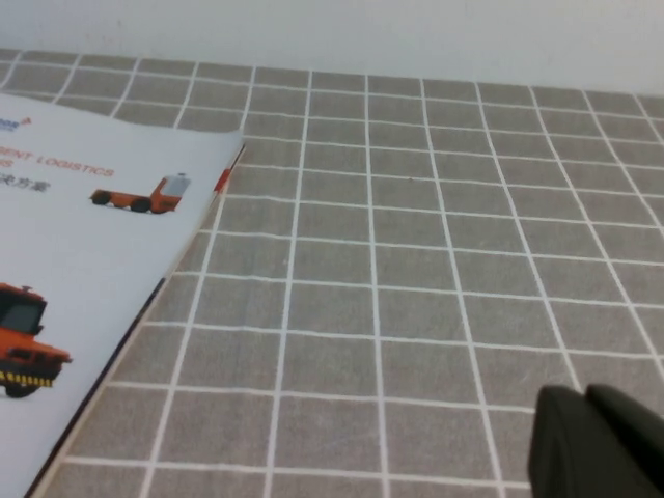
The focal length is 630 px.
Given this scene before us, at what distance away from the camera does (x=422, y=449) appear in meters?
0.279

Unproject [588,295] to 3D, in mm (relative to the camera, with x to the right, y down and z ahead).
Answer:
(150, 19, 368)

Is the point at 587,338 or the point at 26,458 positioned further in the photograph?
the point at 587,338

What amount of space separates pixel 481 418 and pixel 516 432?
0.052ft

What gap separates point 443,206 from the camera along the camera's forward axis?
424 mm

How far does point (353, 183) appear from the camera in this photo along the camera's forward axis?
17.19 inches

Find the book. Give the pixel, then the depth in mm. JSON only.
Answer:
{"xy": [84, 271], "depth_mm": 344}

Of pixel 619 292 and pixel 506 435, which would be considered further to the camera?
pixel 619 292

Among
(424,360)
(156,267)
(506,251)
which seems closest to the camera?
(424,360)

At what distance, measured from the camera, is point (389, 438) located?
28.2 centimetres

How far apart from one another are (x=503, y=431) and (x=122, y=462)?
0.550 feet

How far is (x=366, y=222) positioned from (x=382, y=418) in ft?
0.494

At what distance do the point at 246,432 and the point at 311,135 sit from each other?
268mm

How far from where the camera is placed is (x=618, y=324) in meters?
0.352

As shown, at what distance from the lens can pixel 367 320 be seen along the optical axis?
0.337 metres

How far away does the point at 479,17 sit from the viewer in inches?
20.93

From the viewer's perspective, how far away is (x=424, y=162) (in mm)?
466

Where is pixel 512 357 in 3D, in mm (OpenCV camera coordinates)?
(94, 49, 325)
